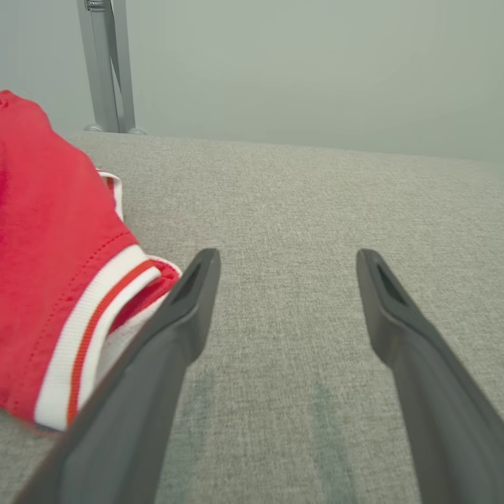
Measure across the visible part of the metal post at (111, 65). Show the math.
Physical span: about 6.1 cm
Opposite edges: (87, 67), (129, 64)
Span in pixels = sqrt((129 - 87)^2 + (67 - 64)^2) = 42 px
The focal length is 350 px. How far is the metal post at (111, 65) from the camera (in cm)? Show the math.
Distance = focal length * physical span / span in pixels = 350 * 6.1 / 42 = 50.8 cm
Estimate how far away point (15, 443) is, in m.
0.10
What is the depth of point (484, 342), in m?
0.16
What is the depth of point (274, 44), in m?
0.53
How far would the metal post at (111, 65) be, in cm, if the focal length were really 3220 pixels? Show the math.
Distance = focal length * physical span / span in pixels = 3220 * 6.1 / 42 = 467.7 cm
